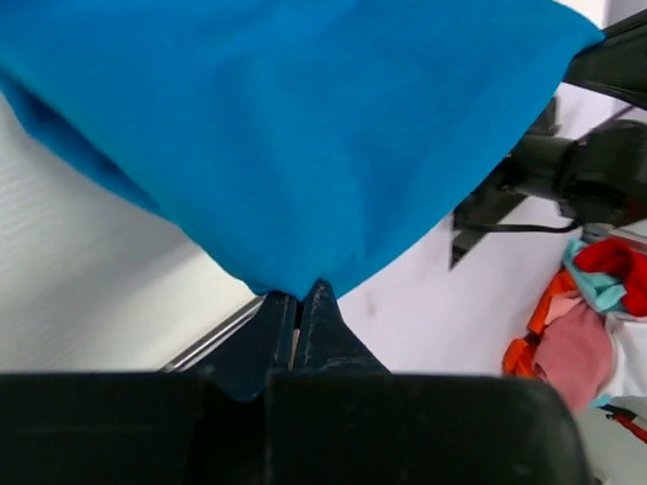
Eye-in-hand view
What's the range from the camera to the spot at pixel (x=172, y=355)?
approx. 295 millimetres
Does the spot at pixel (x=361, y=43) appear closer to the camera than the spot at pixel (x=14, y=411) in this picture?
nope
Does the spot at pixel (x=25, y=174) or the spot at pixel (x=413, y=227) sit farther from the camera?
the spot at pixel (x=25, y=174)
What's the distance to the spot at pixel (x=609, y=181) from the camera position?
approx. 399 millimetres
